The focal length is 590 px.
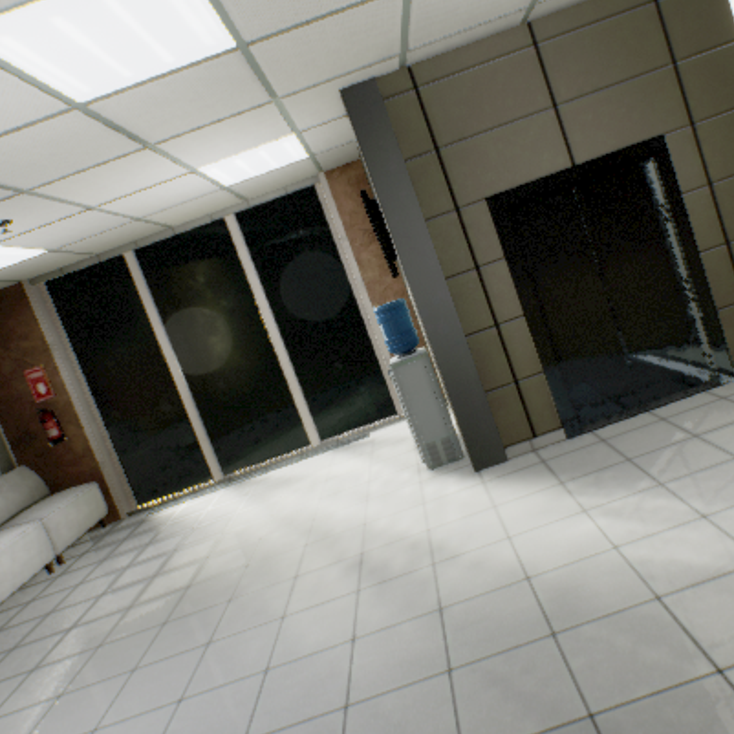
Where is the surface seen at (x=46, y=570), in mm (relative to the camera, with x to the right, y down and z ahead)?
(-3572, 2260, 6947)

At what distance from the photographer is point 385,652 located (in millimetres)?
3048

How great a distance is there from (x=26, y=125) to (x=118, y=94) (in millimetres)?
561

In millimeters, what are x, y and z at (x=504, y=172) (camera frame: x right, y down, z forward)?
(1115, -1570, 4582)

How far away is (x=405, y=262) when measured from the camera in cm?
469

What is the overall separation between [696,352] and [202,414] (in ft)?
19.4

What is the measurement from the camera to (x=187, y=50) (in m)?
3.14

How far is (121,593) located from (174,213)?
13.0ft

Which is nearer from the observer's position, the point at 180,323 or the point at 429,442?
the point at 429,442

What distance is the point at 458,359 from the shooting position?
15.7 feet

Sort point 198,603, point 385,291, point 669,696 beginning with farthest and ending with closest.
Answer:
point 385,291 > point 198,603 > point 669,696

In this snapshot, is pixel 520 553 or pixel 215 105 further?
pixel 215 105

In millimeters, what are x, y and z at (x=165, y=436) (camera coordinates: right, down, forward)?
(-2648, 901, 8024)

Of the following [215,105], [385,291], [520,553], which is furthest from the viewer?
[385,291]

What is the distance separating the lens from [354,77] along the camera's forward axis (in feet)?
14.3

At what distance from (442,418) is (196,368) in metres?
3.93

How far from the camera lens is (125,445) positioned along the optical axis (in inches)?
318

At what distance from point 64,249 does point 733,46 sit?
22.3 ft

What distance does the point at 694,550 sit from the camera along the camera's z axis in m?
2.86

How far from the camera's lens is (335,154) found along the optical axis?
654cm

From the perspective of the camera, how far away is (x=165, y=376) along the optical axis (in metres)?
7.90

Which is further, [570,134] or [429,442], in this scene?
[429,442]

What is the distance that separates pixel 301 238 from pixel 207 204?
1261mm
